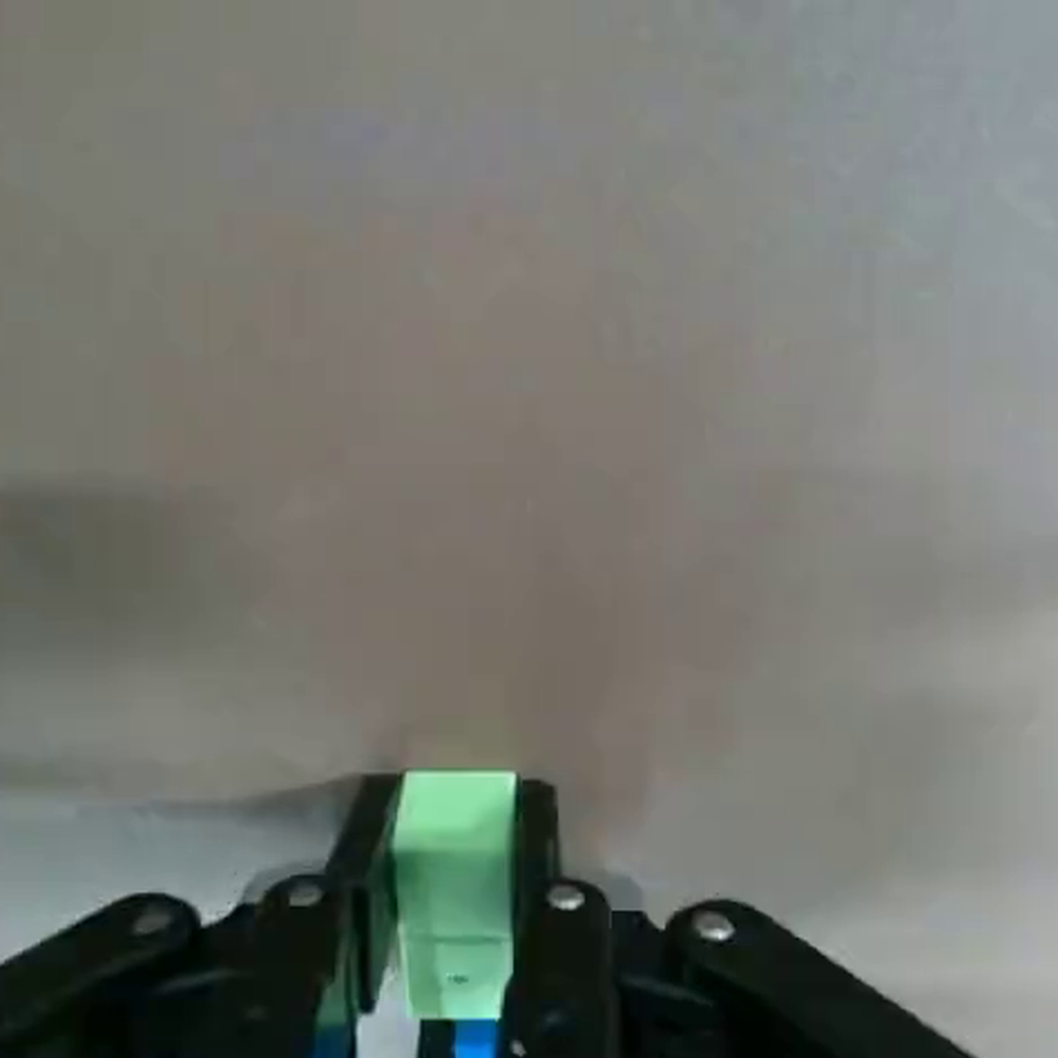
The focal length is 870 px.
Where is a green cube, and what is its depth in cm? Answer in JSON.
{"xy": [458, 885], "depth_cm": 13.9}
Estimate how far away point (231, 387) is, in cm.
12.5
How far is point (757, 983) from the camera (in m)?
0.092
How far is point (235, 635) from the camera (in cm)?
14.1
